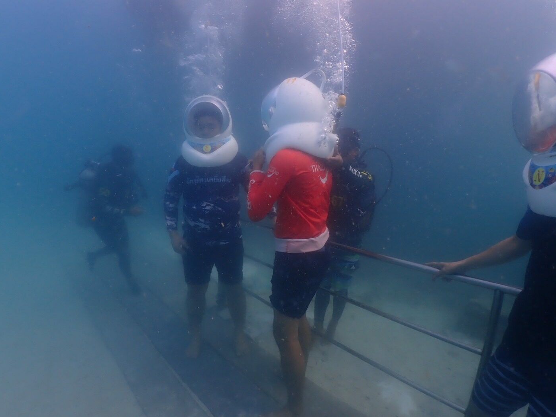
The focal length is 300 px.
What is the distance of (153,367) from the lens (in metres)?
3.14

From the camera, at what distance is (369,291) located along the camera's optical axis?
8295 mm

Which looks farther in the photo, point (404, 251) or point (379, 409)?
point (404, 251)

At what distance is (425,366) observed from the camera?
475 cm

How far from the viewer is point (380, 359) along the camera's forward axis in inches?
187

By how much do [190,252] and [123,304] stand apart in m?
2.37

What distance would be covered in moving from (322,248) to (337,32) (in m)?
22.3

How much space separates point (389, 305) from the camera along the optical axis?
7.62 metres

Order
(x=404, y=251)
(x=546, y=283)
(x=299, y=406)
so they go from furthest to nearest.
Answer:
(x=404, y=251) → (x=299, y=406) → (x=546, y=283)

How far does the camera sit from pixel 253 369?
2949 mm

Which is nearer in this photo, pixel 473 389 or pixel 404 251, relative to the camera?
pixel 473 389

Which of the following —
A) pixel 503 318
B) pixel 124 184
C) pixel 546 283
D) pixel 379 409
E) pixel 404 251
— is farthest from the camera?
pixel 404 251

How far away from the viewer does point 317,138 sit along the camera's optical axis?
1.82 m

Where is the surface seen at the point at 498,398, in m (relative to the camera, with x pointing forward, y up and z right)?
(1.53, -0.96, 1.11)

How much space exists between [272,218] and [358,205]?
0.83m

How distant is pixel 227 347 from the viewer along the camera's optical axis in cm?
325

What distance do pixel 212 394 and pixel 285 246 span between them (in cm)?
171

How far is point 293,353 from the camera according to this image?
219 centimetres

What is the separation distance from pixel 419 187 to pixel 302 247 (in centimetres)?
4274

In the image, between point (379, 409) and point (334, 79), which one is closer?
point (379, 409)

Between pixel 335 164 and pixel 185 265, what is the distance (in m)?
1.90

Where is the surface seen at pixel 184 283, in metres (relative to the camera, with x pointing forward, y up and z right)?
(5.32, -1.34, -1.68)

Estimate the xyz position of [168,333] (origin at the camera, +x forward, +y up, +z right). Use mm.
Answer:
(3536, -1490, -1305)
